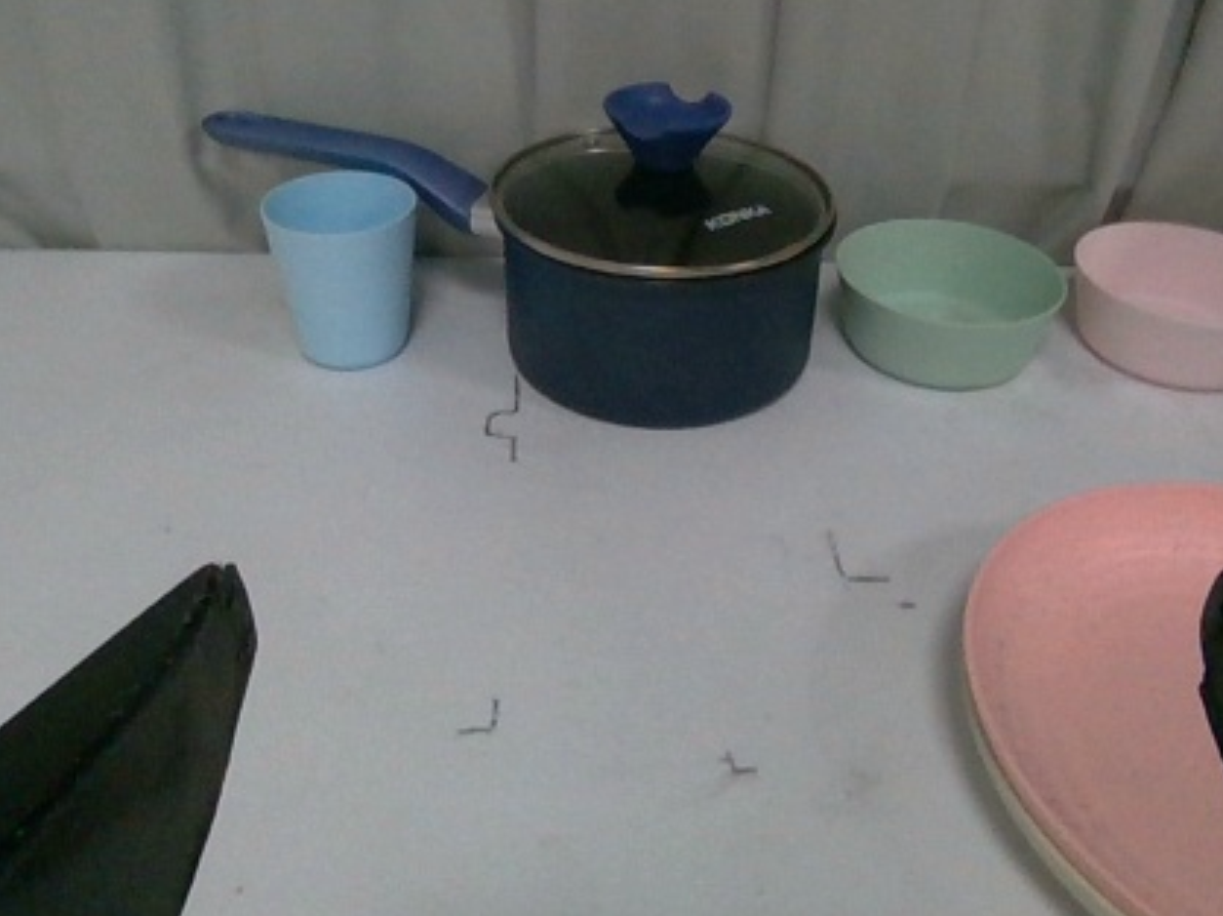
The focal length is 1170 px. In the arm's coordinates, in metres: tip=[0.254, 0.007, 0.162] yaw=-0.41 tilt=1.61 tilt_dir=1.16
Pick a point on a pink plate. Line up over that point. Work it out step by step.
Pink plate: at (1081, 642)
Spot straight below the gripper: below the image
Error right in the image ≈ 0.181 m
Error up in the image ≈ 0.248 m
Image right, in the arm's axes = (cos(yaw), sin(yaw)) = (cos(-0.41), sin(-0.41)) = (0.917, -0.399)
Image up, in the arm's axes = (-sin(yaw), cos(yaw)) = (0.399, 0.917)
Move = error right × image right + error up × image up = 0.181 × (0.917, -0.399) + 0.248 × (0.399, 0.917) = (0.265, 0.155) m
Target = tip + move = (0.254, 0.007) + (0.265, 0.155) = (0.519, 0.162) m
Distance to move = √(0.265² + 0.155²) = 0.307 m
Lined up to begin with (within 0.02 m)? 0.307 ≥ 0.02, so no
